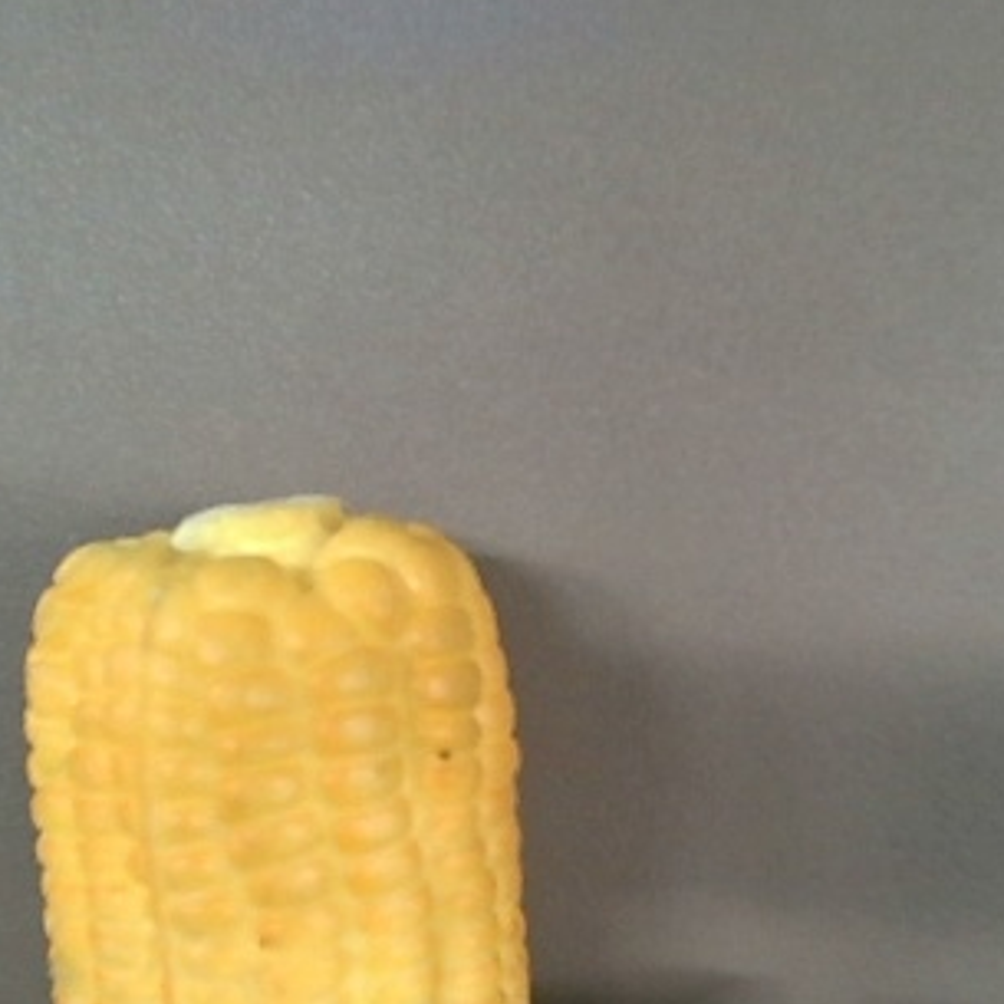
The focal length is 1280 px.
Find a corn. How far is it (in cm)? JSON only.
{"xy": [268, 719], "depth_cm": 11.6}
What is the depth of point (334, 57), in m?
0.151
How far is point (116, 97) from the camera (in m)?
0.153
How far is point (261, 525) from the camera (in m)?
0.124
